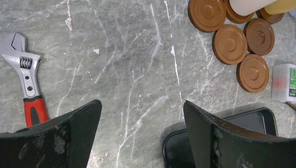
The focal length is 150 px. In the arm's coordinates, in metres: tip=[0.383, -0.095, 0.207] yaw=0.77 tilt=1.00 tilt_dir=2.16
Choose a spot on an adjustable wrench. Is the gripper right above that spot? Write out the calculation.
Adjustable wrench: at (27, 80)
Going straight down, the gripper lands at: (121, 100)
Gap right in the picture ≈ -0.177 m
Gap up in the picture ≈ 0.035 m
Picture right, in the arm's axes = (cos(yaw), sin(yaw)) = (cos(0.77), sin(0.77)) = (0.718, 0.696)
Picture up, in the arm's axes = (-sin(yaw), cos(yaw)) = (-0.696, 0.718)
Move = gap right * picture right + gap up * picture up = -0.177 * (0.718, 0.696) + 0.035 * (-0.696, 0.718) = (-0.151, -0.098) m
Target = tip + move = (0.383, -0.095) + (-0.151, -0.098) = (0.232, -0.193) m
Distance to move = sqrt((-0.151)^2 + (-0.098)^2) = 0.180 m
Lined up (within 0.02 m)? 0.180 >= 0.02, so no
